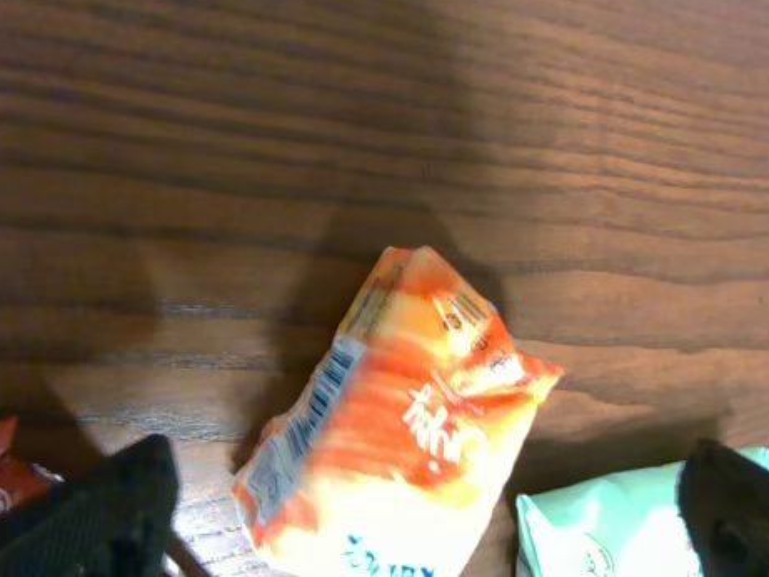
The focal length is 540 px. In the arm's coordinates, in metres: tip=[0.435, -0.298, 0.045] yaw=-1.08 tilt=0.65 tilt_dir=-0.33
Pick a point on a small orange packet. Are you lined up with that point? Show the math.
Small orange packet: pixel (371, 479)
Where the gripper would land if lowered vertically: (375, 438)
Offset right in the picture ~ 0.000 m
Offset up in the picture ~ -0.009 m
Picture right, in the arm's axes = (cos(yaw), sin(yaw)) = (cos(-1.08), sin(-1.08)) = (0.471, -0.882)
Picture up, in the arm's axes = (-sin(yaw), cos(yaw)) = (0.882, 0.471)
Move = offset right * picture right + offset up * picture up = 0.000 * (0.471, -0.882) + (-0.009) * (0.882, 0.471) = (-0.008, -0.004) m
Target = tip + move = (0.435, -0.298) + (-0.008, -0.004) = (0.427, -0.302) m
Distance to move = sqrt((-0.008)**2 + (-0.004)**2) = 0.009 m
Lined up (within 0.02 m)? 0.009 < 0.02, so yes
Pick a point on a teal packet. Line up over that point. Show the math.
Teal packet: pixel (599, 527)
Where the gripper would land if lowered vertically: (375, 438)
Offset right in the picture ~ 0.075 m
Offset up in the picture ~ -0.040 m
Picture right, in the arm's axes = (cos(yaw), sin(yaw)) = (cos(-1.08), sin(-1.08)) = (0.471, -0.882)
Picture up, in the arm's axes = (-sin(yaw), cos(yaw)) = (0.882, 0.471)
Move = offset right * picture right + offset up * picture up = 0.075 * (0.471, -0.882) + (-0.040) * (0.882, 0.471) = (0.000, -0.085) m
Target = tip + move = (0.435, -0.298) + (0.000, -0.085) = (0.435, -0.383) m
Distance to move = sqrt(0.000**2 + (-0.085)**2) = 0.085 m
Lined up before the move (within 0.02 m)? 0.085 >= 0.02, so no
